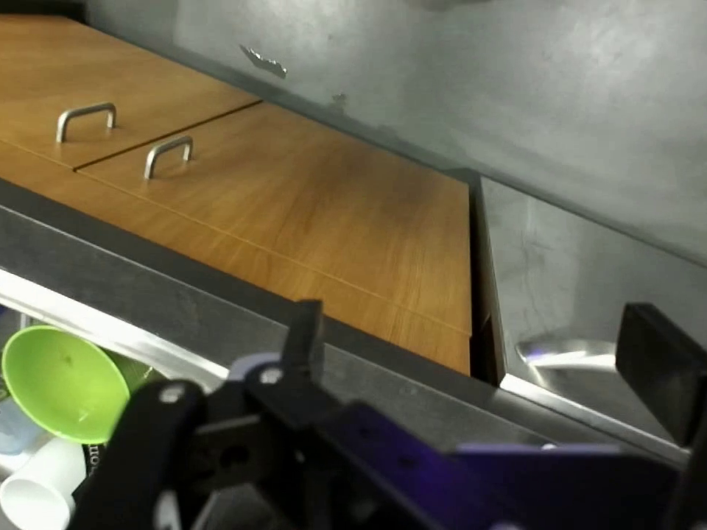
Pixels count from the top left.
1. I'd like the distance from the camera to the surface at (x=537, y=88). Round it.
1.07 m
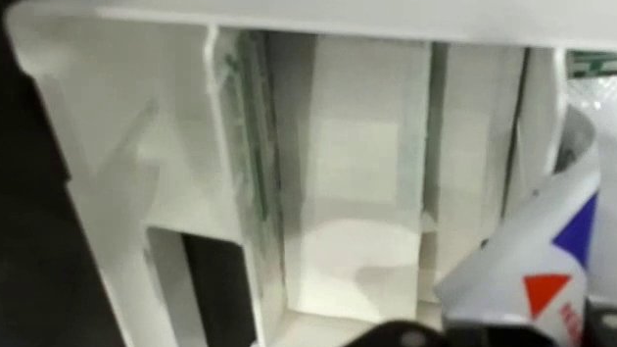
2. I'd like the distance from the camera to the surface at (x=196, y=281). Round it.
0.25 m
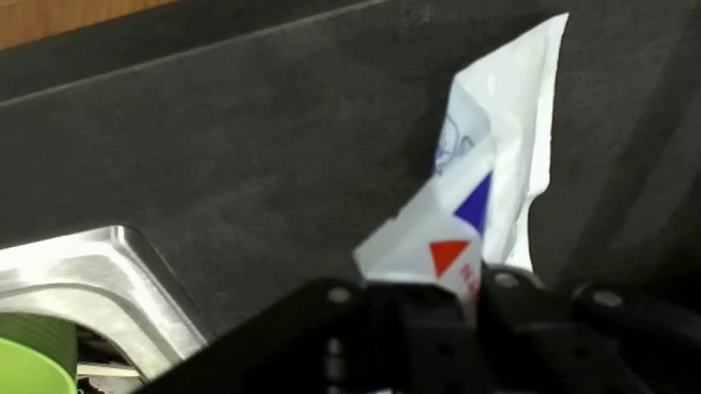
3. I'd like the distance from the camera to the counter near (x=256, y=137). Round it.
0.21 m
